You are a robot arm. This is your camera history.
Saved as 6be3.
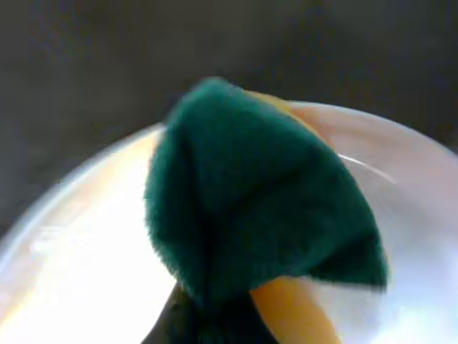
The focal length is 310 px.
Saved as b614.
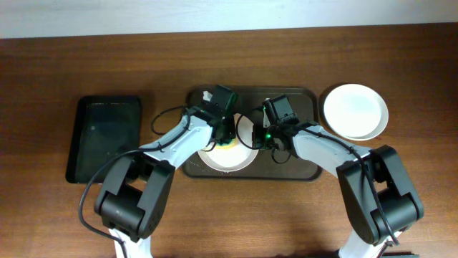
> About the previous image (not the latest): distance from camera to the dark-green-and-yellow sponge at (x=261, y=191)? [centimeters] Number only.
10.1
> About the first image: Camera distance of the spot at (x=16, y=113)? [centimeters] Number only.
9.4
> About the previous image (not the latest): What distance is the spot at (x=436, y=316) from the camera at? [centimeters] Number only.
12.2
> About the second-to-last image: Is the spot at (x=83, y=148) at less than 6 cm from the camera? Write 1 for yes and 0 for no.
0
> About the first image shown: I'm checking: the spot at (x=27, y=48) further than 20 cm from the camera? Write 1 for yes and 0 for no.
0
